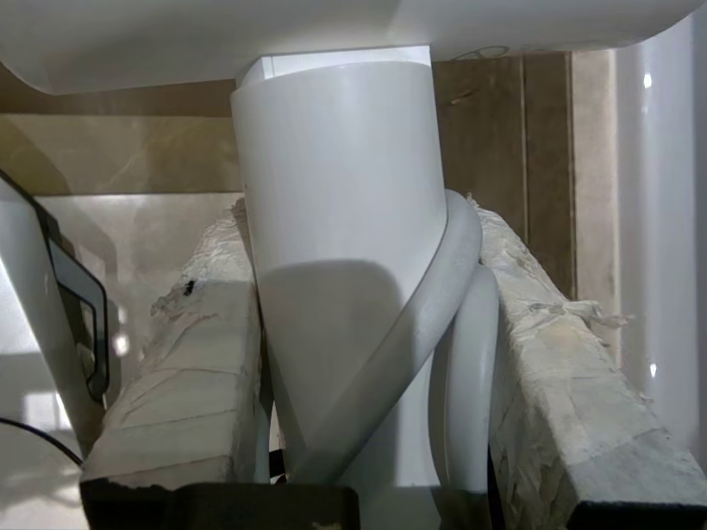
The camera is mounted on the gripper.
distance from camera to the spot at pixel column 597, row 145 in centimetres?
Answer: 48.3
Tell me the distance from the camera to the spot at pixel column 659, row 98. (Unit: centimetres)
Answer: 48.1
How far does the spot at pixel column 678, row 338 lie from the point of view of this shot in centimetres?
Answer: 49.2
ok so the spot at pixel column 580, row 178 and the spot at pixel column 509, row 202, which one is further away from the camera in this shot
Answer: spot at pixel column 509, row 202
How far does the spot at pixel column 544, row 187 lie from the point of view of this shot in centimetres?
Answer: 50.9
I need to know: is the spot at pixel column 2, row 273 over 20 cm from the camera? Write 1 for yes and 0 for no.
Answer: 1
